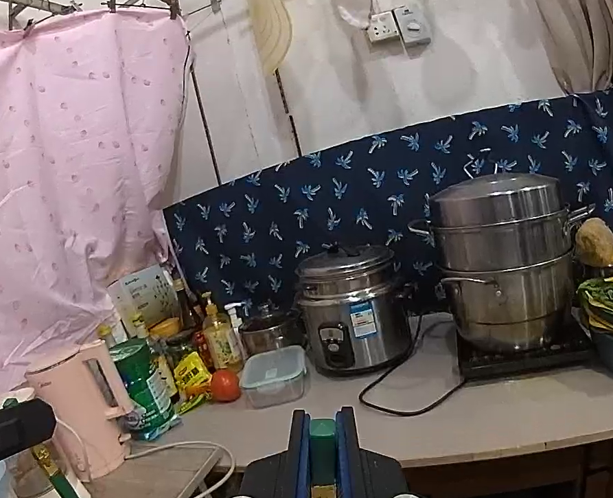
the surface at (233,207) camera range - 125.7 centimetres
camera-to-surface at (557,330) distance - 72.5 centimetres
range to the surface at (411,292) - 118.1 centimetres
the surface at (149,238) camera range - 126.7 centimetres
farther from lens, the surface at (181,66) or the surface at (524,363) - the surface at (181,66)
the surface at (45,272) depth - 85.6 centimetres
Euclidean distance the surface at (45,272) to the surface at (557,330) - 111.5 centimetres
